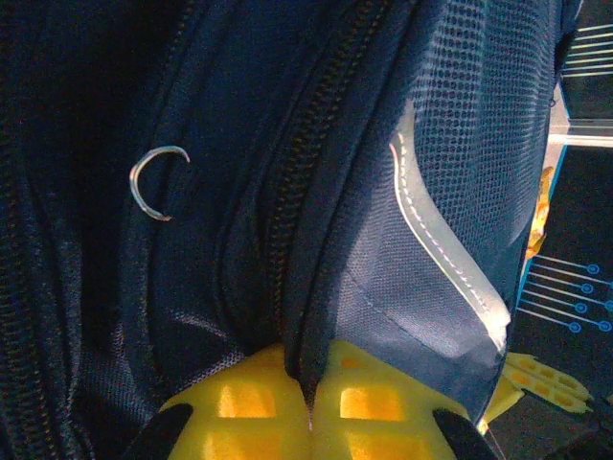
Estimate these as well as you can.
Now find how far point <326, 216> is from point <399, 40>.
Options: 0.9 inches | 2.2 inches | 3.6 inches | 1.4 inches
1.4 inches
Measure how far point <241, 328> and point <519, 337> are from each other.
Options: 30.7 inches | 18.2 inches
30.7 inches
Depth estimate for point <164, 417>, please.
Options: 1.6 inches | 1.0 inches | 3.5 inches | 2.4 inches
2.4 inches
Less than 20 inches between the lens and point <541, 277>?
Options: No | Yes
No
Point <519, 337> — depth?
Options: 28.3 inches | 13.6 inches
28.3 inches
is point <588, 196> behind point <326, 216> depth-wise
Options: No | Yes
Yes
